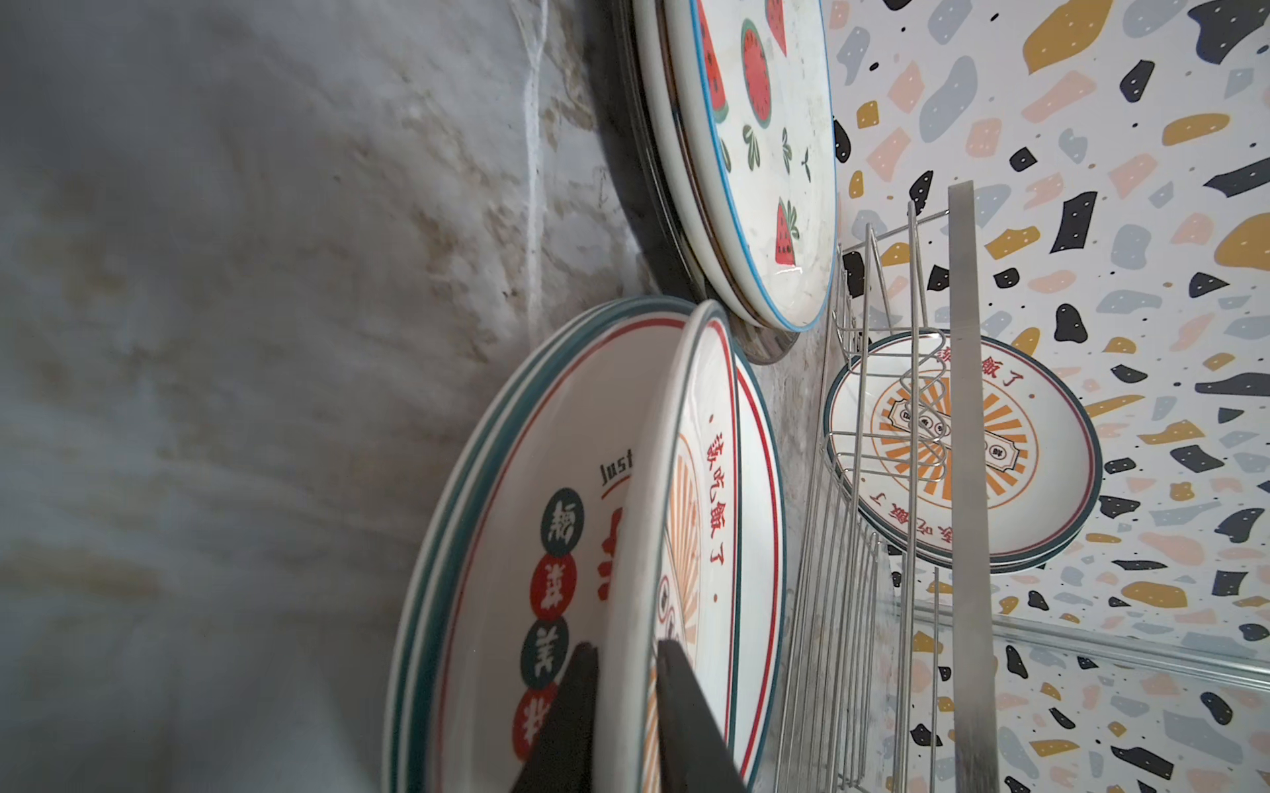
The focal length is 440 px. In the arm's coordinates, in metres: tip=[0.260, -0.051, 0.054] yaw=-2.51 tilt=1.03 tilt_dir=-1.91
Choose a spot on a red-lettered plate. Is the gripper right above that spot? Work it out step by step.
Red-lettered plate: at (550, 570)
Where the gripper would land: (513, 633)
Offset right in the picture ≈ 0.012 m
Offset up in the picture ≈ 0.012 m
Picture right, in the arm's axes = (cos(yaw), sin(yaw)) = (cos(-2.51), sin(-2.51)) = (-0.807, -0.590)
Picture up, in the arm's axes = (-sin(yaw), cos(yaw)) = (0.590, -0.807)
Move = offset right · picture right + offset up · picture up = 0.012 · (-0.807, -0.590) + 0.012 · (0.590, -0.807) = (-0.003, -0.017) m
Goal = tip + move = (0.260, -0.051) + (-0.003, -0.017) = (0.257, -0.068) m
Length of the move = √((-0.003)² + (-0.017)²) = 0.017 m
Lined up (within 0.02 m)? 0.017 < 0.02, so yes
